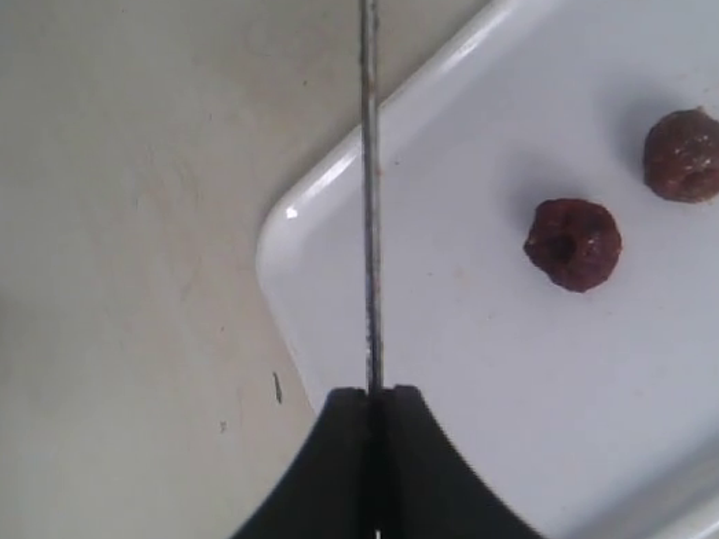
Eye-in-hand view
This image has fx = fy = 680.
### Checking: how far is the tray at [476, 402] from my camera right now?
Approx. 0.234 m.

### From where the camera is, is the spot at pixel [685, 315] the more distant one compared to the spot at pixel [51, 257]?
No.

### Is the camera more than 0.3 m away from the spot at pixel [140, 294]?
Yes.

